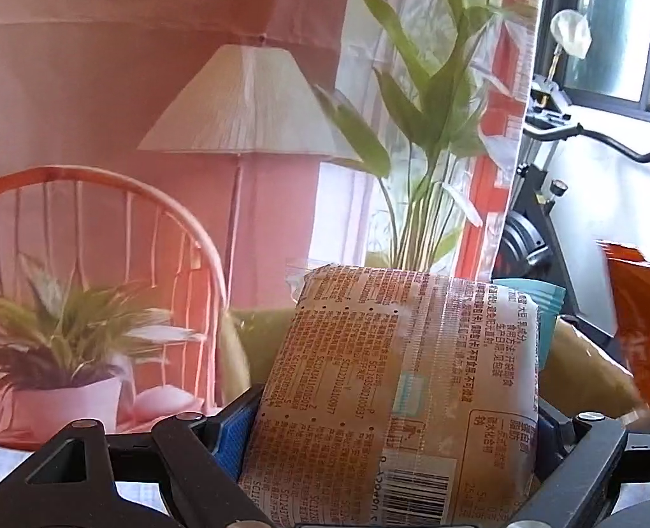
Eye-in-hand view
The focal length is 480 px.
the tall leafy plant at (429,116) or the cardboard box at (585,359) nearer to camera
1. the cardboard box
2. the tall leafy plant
1
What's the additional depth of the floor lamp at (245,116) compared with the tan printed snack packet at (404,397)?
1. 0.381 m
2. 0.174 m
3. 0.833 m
1
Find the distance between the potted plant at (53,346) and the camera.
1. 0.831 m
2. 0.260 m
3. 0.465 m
3
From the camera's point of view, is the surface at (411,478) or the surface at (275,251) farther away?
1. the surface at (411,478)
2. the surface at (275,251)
2
